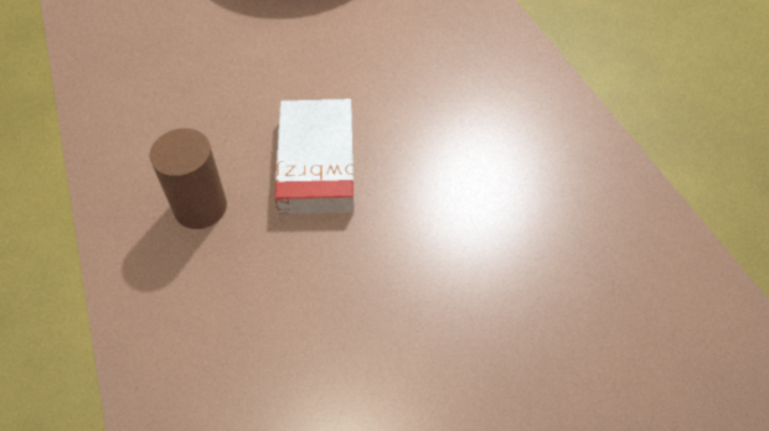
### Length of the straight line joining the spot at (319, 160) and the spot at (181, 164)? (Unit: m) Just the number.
0.08

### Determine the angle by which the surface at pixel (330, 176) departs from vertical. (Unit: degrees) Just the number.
90

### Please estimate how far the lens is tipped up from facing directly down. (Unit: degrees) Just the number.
33

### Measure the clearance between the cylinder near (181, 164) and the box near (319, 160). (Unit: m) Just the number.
0.03

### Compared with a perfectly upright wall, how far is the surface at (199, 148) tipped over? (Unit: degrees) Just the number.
90

